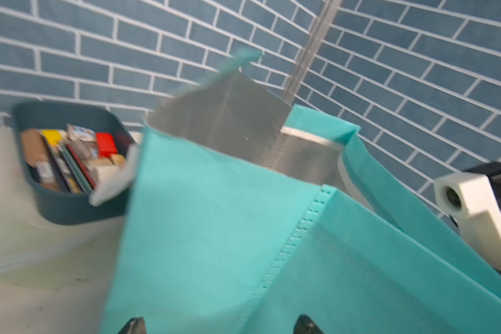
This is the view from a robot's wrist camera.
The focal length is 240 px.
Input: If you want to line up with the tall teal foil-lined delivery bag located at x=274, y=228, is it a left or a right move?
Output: right
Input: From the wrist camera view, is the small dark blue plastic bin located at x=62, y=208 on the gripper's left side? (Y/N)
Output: Y
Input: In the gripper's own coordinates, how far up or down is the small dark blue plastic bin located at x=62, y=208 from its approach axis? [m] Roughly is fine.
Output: down: 0.07 meters
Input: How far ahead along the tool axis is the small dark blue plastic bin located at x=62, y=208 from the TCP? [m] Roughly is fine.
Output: 0.19 meters
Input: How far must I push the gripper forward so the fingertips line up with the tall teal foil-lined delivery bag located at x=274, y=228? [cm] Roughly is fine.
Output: 4 centimeters
